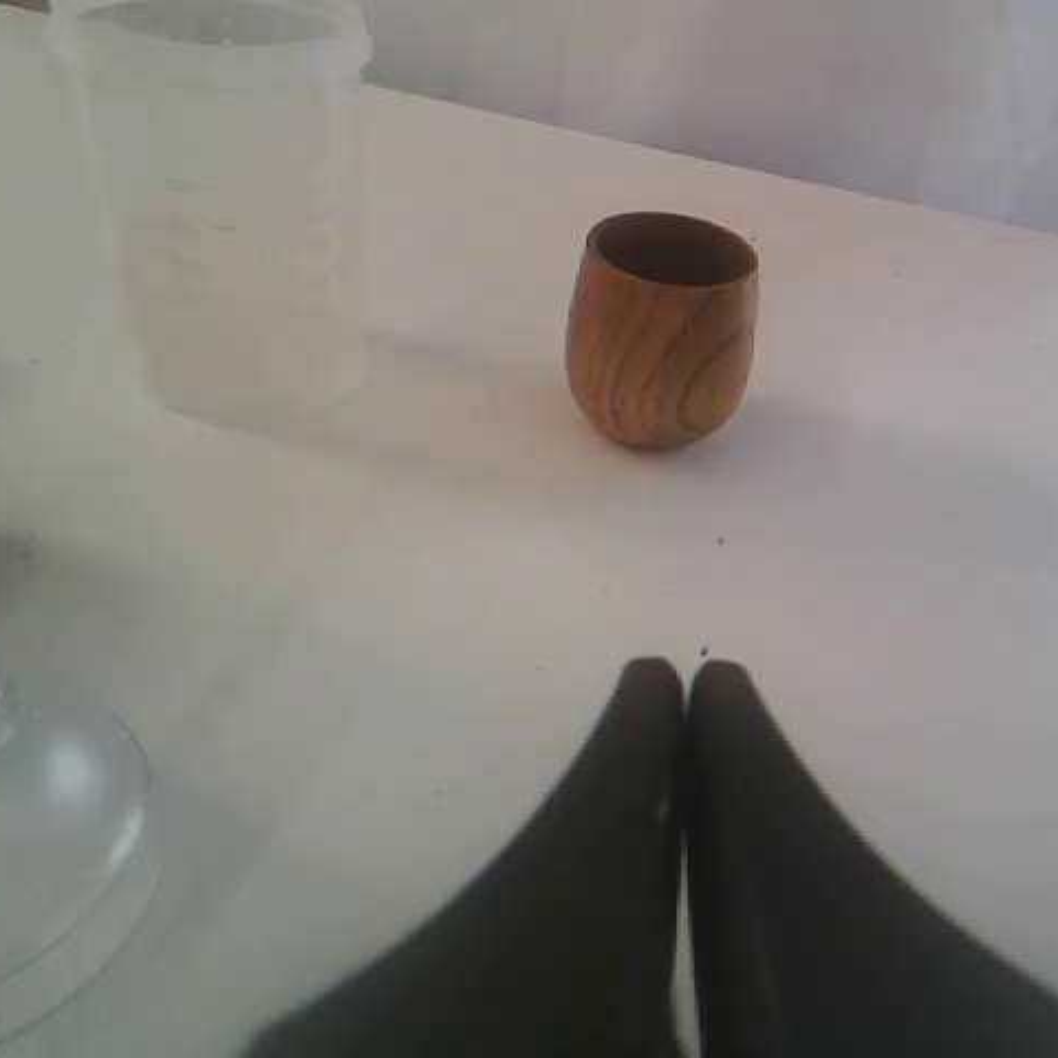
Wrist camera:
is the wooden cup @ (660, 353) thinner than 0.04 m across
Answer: nope
